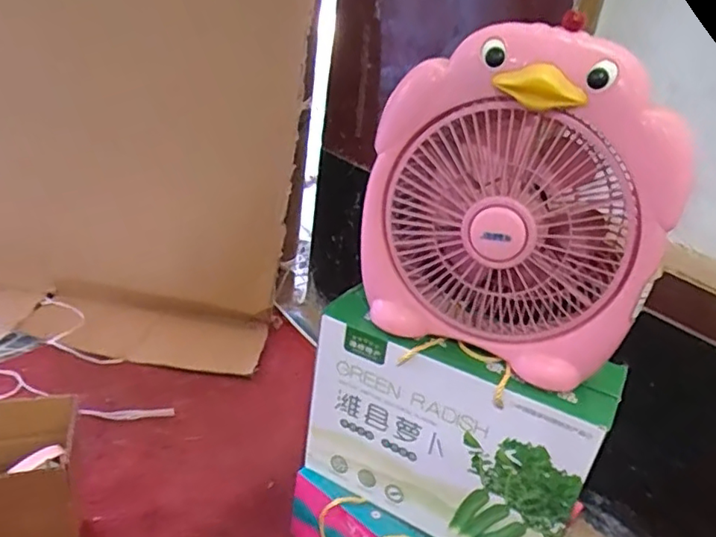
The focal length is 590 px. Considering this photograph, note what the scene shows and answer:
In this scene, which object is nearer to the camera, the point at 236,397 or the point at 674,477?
the point at 674,477

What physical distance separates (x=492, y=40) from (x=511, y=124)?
3.30 inches

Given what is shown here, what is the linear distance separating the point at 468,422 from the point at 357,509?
230mm

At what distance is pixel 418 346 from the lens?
0.70 meters

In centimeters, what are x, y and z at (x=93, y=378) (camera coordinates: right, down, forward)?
(-53.6, 22.3, 122.1)

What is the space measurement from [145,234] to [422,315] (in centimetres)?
74.2

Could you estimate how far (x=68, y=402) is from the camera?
797mm

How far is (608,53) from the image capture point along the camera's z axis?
0.56 metres

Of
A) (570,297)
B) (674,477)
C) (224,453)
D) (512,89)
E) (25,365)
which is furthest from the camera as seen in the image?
(25,365)

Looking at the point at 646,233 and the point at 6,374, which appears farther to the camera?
the point at 6,374

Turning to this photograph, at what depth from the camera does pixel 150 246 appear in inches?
50.74

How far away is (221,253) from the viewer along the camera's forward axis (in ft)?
4.47

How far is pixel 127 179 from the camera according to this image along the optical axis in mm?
1004

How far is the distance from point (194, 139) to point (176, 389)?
1.843ft

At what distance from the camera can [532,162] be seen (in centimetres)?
60.5

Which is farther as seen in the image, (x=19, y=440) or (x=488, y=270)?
(x=19, y=440)

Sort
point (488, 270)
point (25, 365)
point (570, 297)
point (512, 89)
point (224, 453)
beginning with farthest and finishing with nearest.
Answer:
point (25, 365)
point (224, 453)
point (570, 297)
point (488, 270)
point (512, 89)

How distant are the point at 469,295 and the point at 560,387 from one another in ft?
0.47

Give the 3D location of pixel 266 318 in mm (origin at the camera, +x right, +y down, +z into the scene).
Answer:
(-204, 113, 1333)

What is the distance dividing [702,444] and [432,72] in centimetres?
67.5

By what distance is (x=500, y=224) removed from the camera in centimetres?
61.7

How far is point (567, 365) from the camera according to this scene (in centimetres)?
65.1

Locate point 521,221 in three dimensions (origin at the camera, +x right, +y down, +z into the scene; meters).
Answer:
(0.170, -0.049, 0.611)
